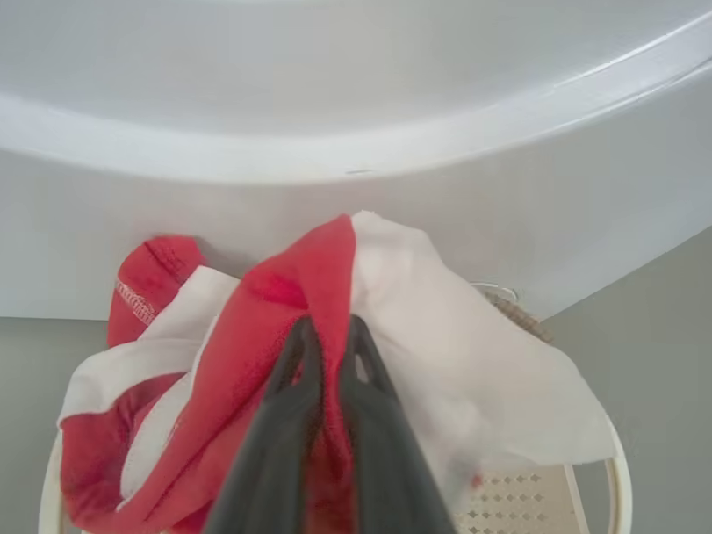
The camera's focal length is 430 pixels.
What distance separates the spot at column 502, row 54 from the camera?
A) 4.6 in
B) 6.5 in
B

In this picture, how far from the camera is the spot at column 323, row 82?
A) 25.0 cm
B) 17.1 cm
B

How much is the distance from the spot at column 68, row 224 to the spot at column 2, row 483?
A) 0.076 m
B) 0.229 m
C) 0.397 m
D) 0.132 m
B

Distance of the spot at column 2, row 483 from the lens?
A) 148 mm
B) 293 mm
B

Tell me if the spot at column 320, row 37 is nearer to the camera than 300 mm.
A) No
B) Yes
B

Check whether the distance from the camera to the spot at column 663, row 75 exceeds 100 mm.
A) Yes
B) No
A

